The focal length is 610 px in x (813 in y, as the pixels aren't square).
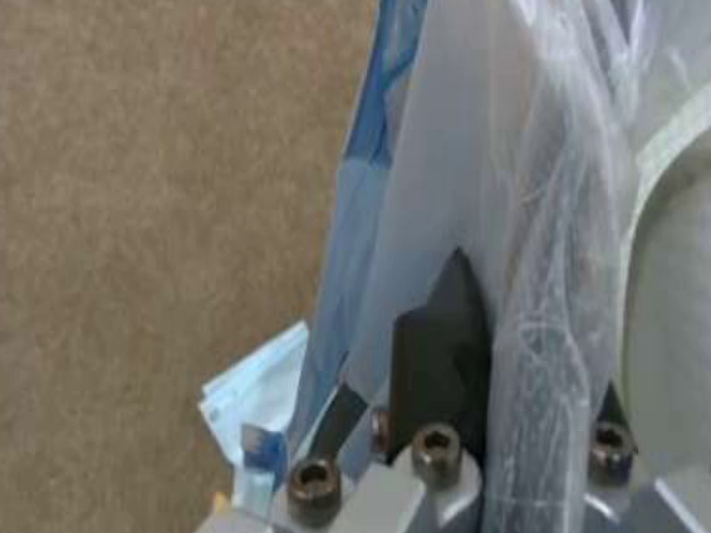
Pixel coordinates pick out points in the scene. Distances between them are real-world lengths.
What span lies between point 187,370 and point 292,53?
20.2cm

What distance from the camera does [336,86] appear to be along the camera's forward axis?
496 millimetres

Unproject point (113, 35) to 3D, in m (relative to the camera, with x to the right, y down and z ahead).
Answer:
(-0.163, -0.117, 0.446)

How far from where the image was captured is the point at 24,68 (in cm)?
42.1

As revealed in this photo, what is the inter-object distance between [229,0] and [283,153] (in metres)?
0.099

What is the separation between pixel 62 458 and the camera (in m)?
0.370

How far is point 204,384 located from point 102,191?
0.113 metres

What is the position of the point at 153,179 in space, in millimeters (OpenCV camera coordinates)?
(-132, -43, 429)

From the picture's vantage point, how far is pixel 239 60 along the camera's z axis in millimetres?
473

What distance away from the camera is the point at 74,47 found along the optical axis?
17.14 inches

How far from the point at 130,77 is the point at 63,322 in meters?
0.135

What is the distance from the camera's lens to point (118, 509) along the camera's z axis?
372mm

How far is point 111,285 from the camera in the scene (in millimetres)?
403

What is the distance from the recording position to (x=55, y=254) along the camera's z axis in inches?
15.66

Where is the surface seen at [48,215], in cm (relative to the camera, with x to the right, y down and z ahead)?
(-18.7, -2.3, 40.2)

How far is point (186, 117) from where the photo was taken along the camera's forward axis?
0.448m

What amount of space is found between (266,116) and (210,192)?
6.4cm

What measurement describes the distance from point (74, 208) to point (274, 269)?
12.7cm
